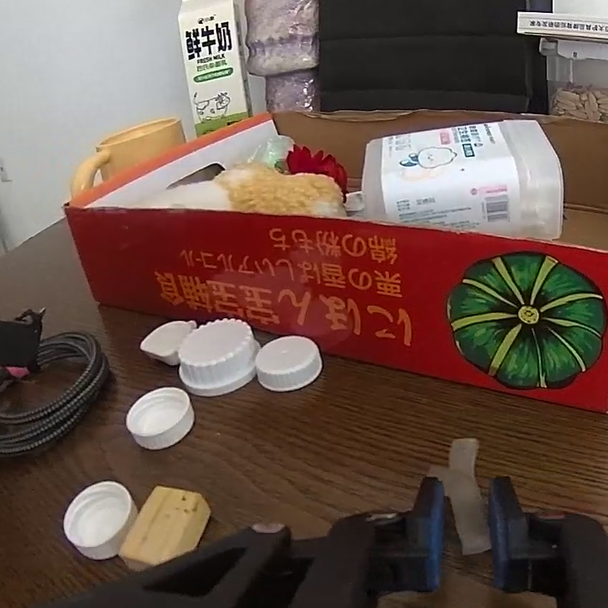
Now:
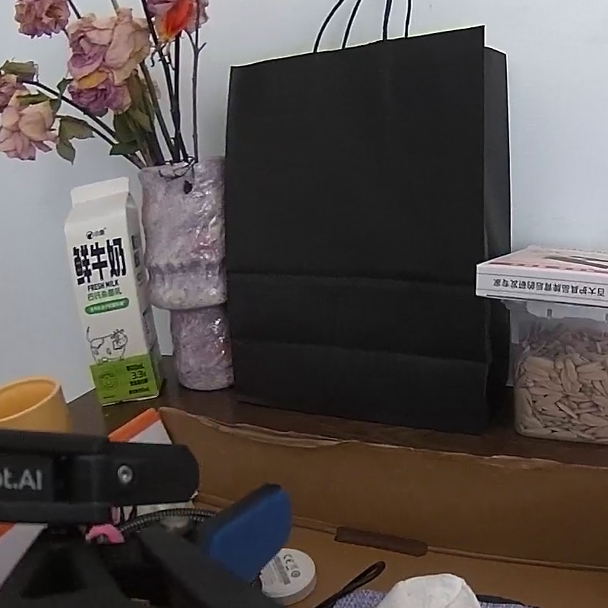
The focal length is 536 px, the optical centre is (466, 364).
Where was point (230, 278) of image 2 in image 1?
[321, 46]
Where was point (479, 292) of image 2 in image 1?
[520, 30]
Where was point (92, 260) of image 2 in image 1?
[202, 40]
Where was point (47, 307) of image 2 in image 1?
[136, 112]
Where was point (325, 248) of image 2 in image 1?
[402, 15]
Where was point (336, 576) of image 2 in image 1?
hidden
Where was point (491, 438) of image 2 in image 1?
hidden
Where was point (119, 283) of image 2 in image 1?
[225, 56]
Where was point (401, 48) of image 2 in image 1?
out of view
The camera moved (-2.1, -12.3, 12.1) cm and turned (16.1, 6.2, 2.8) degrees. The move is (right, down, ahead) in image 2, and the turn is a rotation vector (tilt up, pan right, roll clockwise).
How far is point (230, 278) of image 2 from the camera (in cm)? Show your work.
Same point in image 1: (321, 46)
Lens distortion: too large to triangulate
Depth by eye ≈ 46.5 cm
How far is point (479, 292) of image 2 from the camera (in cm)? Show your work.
Same point in image 1: (520, 30)
Lens distortion: too large to triangulate
Depth by eye ≈ 34.4 cm
